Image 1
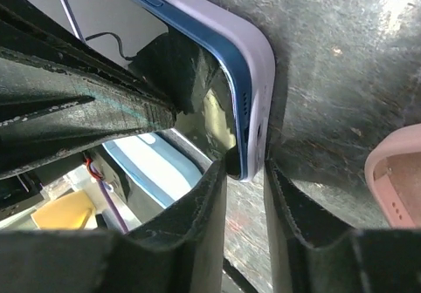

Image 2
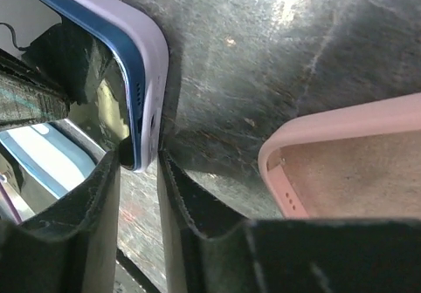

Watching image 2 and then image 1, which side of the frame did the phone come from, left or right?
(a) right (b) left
b
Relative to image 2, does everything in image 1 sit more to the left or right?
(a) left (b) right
b
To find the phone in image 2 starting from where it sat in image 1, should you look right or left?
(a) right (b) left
b
